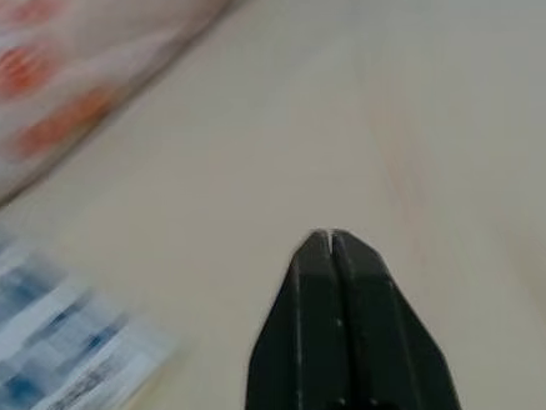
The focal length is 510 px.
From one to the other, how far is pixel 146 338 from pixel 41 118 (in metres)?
0.199

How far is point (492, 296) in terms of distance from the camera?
0.205 metres

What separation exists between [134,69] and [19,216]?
0.497 feet

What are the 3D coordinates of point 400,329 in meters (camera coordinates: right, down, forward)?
(0.019, 0.018, 0.075)

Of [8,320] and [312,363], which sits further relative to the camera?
[8,320]

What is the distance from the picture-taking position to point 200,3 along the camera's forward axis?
460 millimetres

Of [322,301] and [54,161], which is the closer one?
[322,301]

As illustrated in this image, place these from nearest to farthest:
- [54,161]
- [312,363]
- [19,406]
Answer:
[312,363], [19,406], [54,161]

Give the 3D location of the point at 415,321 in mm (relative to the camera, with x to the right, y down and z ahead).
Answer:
(22, 18, 77)

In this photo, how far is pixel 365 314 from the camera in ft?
0.249

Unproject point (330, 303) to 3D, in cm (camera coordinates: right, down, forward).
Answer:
(0.9, 1.5, 7.9)

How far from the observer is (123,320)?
11.12 inches

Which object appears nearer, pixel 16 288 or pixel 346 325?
pixel 346 325

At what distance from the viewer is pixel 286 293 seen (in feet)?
0.270

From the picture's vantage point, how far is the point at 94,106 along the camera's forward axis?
413mm

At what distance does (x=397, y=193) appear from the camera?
0.271 metres

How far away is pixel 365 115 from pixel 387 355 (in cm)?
27.1

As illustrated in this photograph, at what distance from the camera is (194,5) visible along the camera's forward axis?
0.456 m

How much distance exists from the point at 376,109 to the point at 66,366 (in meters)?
0.234

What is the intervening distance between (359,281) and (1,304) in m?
0.293

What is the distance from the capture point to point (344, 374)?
0.224ft

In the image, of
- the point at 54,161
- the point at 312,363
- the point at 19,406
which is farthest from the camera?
the point at 54,161

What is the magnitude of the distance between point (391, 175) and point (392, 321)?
21.5 cm
